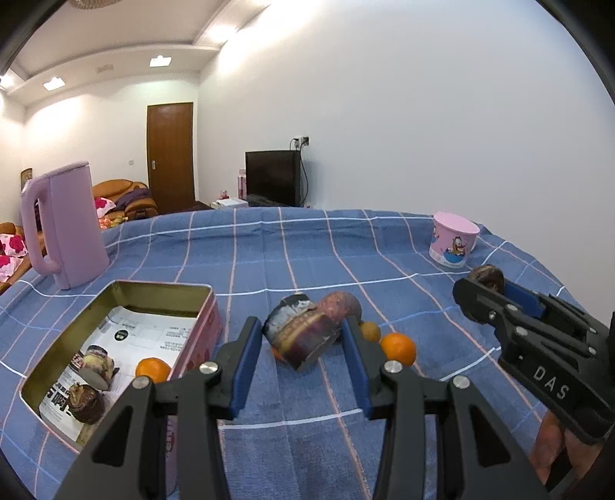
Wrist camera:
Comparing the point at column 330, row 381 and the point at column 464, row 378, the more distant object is the point at column 330, row 381.
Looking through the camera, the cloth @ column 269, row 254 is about 16 inches away.
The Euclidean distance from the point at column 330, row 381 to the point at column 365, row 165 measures 53 inches.
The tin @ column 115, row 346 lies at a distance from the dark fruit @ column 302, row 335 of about 9 inches.
